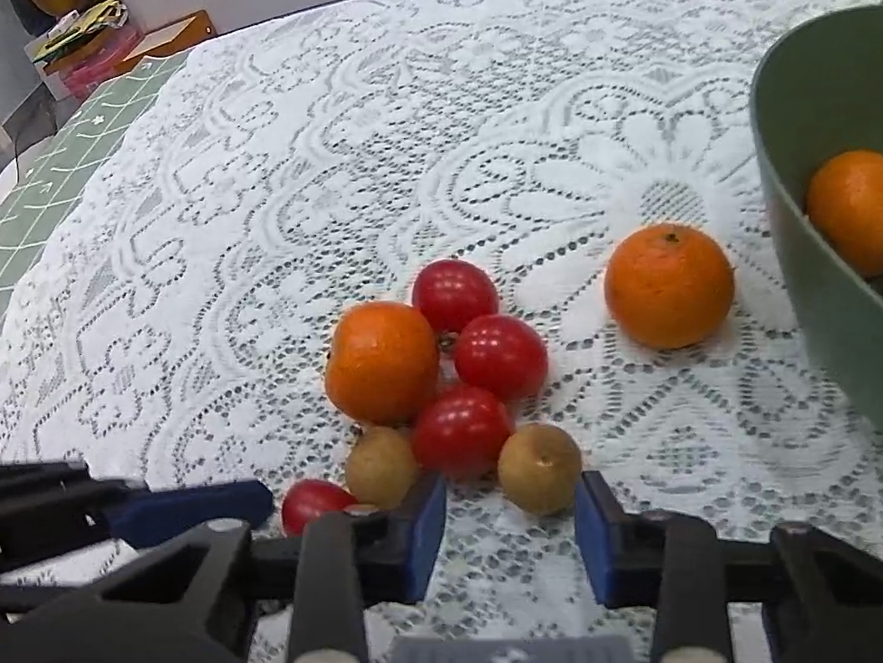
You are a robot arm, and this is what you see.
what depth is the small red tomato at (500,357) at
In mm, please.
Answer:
206
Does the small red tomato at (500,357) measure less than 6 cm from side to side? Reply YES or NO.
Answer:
YES
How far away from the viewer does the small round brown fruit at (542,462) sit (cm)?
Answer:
18.0
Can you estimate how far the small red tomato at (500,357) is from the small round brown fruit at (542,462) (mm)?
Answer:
41
